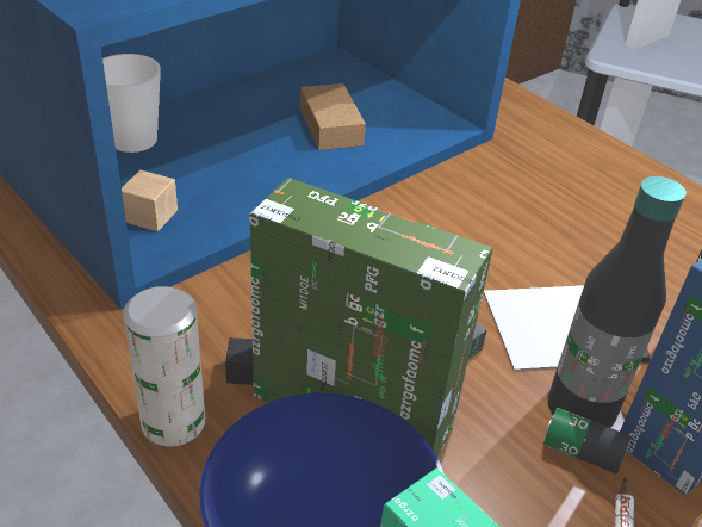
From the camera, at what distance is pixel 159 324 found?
1.949 ft

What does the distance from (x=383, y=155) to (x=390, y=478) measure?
458mm

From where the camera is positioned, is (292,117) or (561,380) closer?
(561,380)

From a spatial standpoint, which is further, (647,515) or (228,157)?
(228,157)

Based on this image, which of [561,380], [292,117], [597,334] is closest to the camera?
[597,334]

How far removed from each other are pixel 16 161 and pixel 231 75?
337 mm

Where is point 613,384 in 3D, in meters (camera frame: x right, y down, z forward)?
(0.209, 0.097, 0.677)

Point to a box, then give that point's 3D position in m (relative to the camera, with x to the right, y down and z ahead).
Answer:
(362, 305), at (0.008, 0.030, 0.596)

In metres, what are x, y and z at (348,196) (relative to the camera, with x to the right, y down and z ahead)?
(-0.003, -0.075, 0.938)

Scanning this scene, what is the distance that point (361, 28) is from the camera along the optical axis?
115.7 cm

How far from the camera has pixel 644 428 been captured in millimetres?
679

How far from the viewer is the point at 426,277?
1.816 feet

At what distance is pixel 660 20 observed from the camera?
220.9 centimetres

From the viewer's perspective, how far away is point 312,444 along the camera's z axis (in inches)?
26.09

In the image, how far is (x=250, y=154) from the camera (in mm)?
983

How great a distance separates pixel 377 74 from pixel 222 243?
0.417 m

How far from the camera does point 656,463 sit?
2.243ft

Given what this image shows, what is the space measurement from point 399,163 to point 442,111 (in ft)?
0.461
